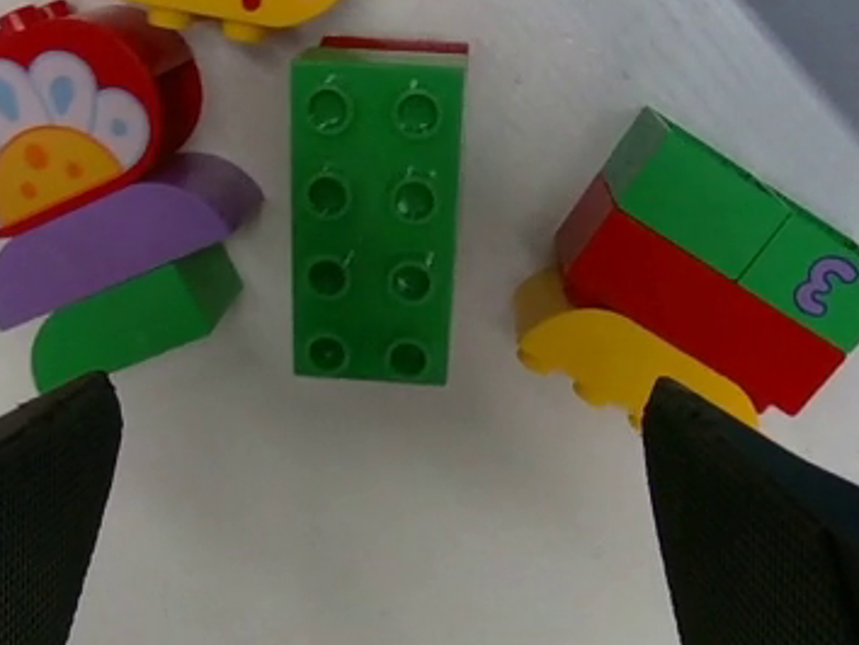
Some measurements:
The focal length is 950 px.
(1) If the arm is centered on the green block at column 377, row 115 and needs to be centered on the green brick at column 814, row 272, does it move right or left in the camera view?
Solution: right
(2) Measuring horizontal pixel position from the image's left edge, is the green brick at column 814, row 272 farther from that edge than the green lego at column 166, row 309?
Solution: yes
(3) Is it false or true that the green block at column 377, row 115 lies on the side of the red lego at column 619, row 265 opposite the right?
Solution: true
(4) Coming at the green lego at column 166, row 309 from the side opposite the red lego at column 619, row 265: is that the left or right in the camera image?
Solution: left
